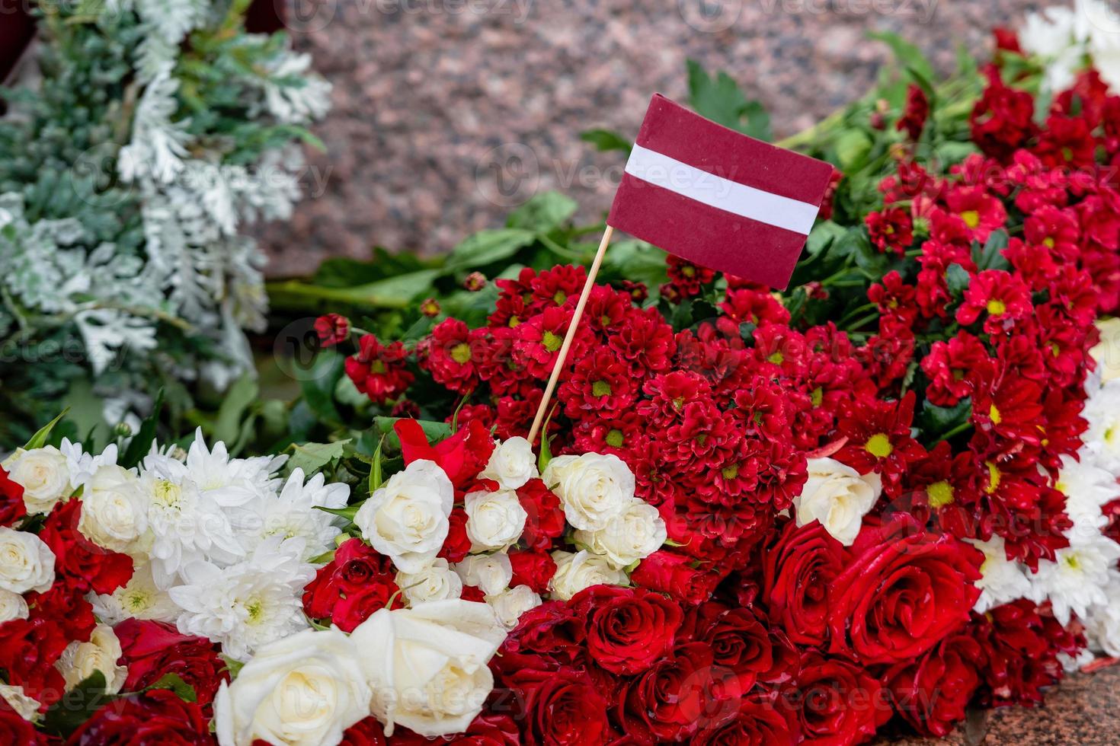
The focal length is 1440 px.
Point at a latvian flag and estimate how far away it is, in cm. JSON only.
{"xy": [717, 195], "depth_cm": 60.6}
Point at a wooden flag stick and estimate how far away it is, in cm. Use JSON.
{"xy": [571, 333], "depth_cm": 59.7}
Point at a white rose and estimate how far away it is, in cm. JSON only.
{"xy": [429, 664], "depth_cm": 51.7}
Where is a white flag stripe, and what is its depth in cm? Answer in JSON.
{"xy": [720, 190], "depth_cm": 60.4}
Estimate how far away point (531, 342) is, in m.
0.609
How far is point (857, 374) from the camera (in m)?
0.640
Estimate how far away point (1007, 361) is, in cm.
63.7
